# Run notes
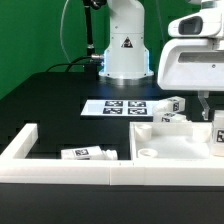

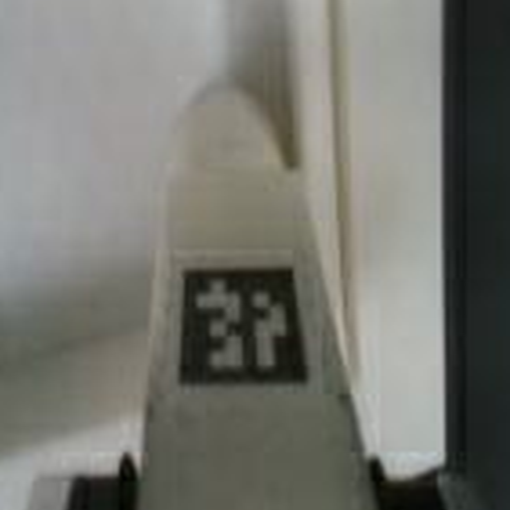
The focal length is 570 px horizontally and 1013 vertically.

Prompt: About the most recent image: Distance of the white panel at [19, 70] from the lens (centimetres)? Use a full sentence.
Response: Measured from the camera, the white panel at [19, 70] is 14.7 centimetres away.

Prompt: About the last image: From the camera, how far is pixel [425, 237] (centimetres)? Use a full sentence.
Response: From the lens, pixel [425, 237] is about 13.8 centimetres away.

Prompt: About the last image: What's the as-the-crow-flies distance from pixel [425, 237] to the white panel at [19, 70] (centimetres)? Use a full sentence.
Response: The real-world distance between pixel [425, 237] and the white panel at [19, 70] is approximately 10.5 centimetres.

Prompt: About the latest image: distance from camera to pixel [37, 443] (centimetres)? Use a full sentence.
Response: Along the camera's viewing axis, pixel [37, 443] is 14.7 centimetres out.

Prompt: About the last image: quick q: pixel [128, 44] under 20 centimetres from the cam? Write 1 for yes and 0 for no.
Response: 1

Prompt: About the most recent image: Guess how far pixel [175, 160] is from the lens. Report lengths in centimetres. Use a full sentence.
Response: Pixel [175, 160] is at a depth of 15.0 centimetres.

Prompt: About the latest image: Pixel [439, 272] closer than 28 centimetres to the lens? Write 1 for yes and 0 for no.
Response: 1

